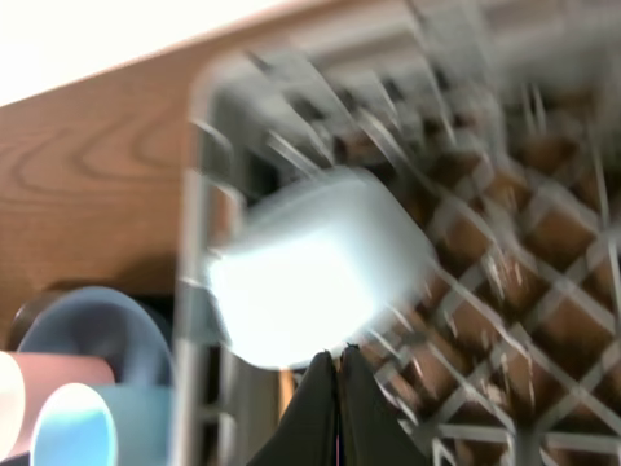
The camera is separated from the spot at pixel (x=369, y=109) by eleven inches.
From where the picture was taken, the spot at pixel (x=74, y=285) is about seventeen inches away.
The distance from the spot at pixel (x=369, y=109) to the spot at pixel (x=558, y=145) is five inches.
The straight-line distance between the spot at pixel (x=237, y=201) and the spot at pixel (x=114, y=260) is eight inches.
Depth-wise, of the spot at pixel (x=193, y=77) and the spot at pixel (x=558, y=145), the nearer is the spot at pixel (x=558, y=145).
